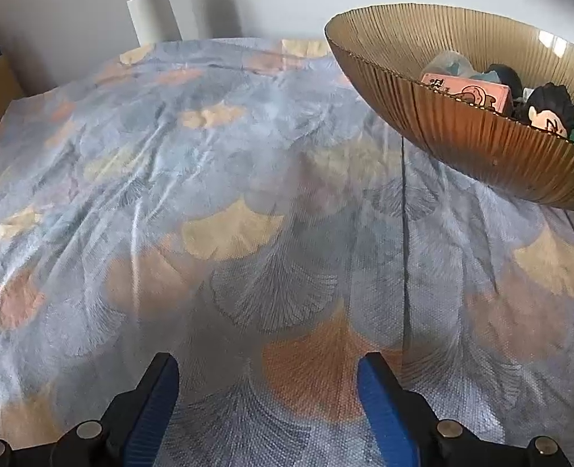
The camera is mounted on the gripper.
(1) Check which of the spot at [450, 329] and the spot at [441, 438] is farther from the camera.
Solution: The spot at [450, 329] sits farther back.
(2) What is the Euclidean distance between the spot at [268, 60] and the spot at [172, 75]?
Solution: Approximately 9.7 centimetres.
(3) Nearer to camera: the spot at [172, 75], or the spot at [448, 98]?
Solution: The spot at [448, 98], I think.
